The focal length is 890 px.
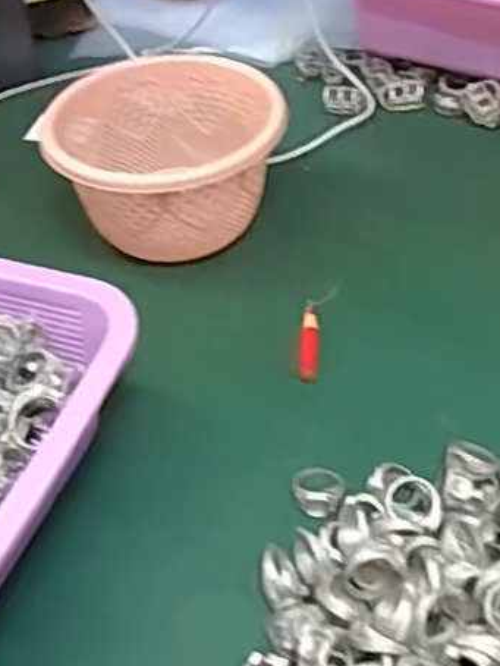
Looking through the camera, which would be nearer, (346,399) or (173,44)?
(346,399)

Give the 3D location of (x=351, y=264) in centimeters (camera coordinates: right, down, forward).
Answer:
(6.4, -4.4, 55.7)

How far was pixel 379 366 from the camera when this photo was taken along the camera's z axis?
49.9 centimetres

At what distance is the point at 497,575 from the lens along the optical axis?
0.369m

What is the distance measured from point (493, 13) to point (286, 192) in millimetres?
208

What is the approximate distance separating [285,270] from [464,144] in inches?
7.67

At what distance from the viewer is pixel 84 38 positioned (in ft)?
2.698

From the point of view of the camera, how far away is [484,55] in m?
0.667

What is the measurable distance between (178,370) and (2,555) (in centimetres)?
18.8

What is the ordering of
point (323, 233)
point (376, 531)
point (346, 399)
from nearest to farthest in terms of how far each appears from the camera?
point (376, 531) < point (346, 399) < point (323, 233)

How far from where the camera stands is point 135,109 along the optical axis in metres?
0.606

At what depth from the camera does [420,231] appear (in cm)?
58.7

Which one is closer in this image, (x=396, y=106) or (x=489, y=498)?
(x=489, y=498)

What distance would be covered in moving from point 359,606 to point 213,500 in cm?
9.6

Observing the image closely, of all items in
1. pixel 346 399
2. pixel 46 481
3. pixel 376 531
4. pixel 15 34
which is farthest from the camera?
pixel 15 34

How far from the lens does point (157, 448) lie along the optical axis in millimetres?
471

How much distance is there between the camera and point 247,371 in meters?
0.504

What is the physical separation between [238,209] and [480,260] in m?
0.161

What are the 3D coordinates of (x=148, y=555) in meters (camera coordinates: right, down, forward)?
(-0.048, 0.104, 0.429)

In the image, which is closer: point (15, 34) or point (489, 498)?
point (489, 498)

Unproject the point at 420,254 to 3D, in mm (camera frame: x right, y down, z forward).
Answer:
(110, -51, 570)

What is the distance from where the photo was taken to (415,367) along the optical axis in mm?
500

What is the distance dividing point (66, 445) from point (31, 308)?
10.5 centimetres
